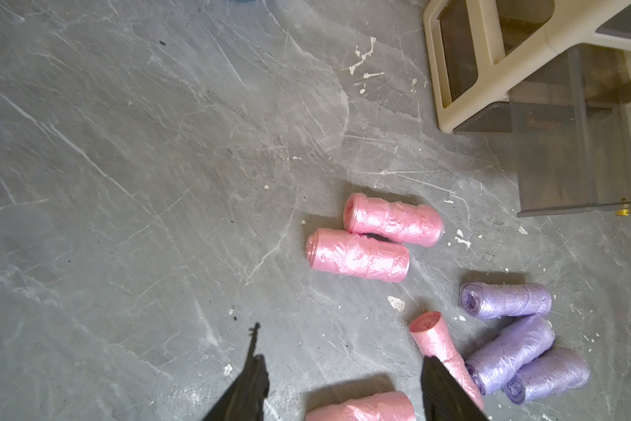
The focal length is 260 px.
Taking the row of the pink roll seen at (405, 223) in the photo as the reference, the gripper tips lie below it.
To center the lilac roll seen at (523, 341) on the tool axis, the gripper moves 0.202 meters right and 0.154 meters down.
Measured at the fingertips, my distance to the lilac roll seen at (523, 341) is 0.291 meters.
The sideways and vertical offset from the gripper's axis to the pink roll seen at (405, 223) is 0.066 meters right and 0.033 meters down.
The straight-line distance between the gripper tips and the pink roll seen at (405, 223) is 0.190 meters.
